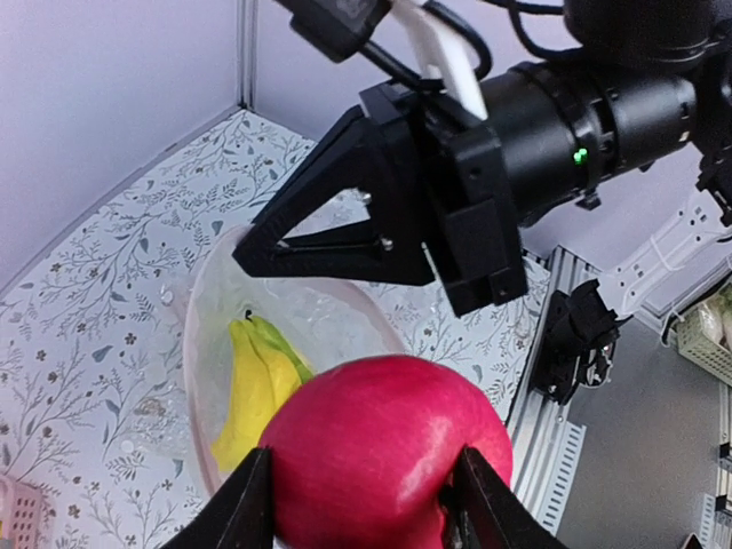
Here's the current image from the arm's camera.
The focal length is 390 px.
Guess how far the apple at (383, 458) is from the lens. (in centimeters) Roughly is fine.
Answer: about 8 cm
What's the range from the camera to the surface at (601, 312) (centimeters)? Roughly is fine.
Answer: about 43 cm
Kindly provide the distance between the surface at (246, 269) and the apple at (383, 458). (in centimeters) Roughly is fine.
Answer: about 11 cm
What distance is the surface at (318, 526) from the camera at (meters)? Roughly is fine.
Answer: about 0.07 m
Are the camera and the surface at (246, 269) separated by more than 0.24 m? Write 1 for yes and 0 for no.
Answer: 0
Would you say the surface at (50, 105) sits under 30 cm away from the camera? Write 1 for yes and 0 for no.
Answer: 0
